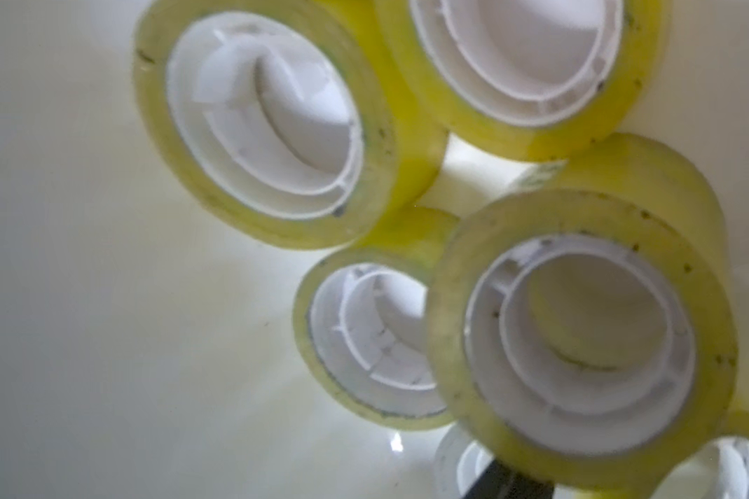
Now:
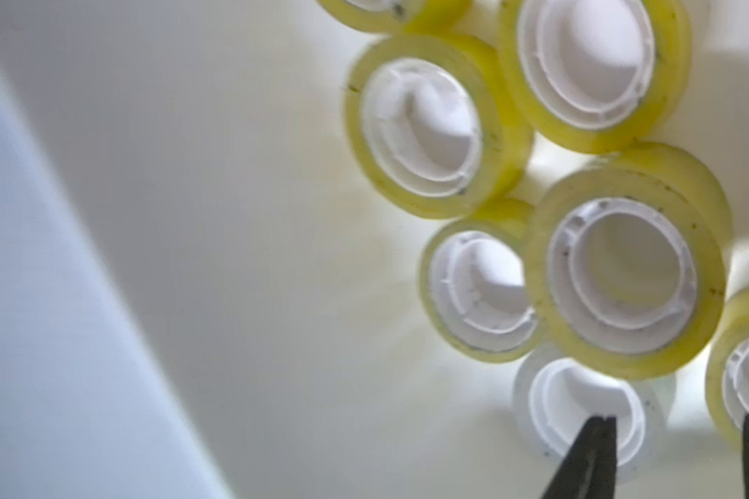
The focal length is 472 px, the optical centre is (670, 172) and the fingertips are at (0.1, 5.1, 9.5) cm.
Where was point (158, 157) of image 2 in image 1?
out of view
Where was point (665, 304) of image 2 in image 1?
[648, 373]
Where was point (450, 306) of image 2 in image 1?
[348, 361]
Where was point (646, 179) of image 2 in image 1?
[610, 203]
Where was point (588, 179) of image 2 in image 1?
[522, 208]
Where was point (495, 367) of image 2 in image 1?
[415, 433]
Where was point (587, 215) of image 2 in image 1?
[524, 258]
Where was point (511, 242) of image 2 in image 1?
[423, 278]
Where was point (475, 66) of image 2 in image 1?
[343, 26]
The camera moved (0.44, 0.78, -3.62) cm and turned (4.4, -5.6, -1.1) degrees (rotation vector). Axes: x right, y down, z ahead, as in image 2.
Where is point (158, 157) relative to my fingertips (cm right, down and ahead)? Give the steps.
In image 1: out of view, so can't triangulate
Estimated depth ~ 11.1 cm
Right of the camera = (x - centre x) * depth / focal length = (158 - 670) * 11.1 / 472 = -12.0 cm
Down from the camera = (y - centre y) * depth / focal length = (157 - 172) * 11.1 / 472 = -0.4 cm
Offset = (right, down, depth) - fingertips = (-12.0, -0.4, 11.1) - (0.1, 5.1, 9.5) = (-12.1, -5.5, 1.6) cm
Would closing now pinch that exact spot? no
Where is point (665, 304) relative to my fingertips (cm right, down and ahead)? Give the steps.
In image 1: (648, 373)
Lens distortion: small
Without the rotation = (648, 373) rotated by (-4.4, 5.6, 1.1) degrees = (690, 417)
Disparity in y = 417 - 304 = 113 px
Pixels from centre = 417 - 172 = 245 px
Depth = (focal length * move down - pixels from centre * move ahead) / disparity = (472 * 0.78 - 245 * (-3.62)) / 113 = (368.16 - (-886.9)) / 113 = 1255.06 / 113 = 11.1 cm
Right of the camera ~ -0.1 cm
Down from the camera ~ 2.9 cm
Offset = (right, down, depth) - fingertips = (-0.1, 2.9, 11.1) - (0.1, 5.1, 9.5) = (-0.2, -2.2, 1.6) cm
Would closing now pinch that exact spot? no
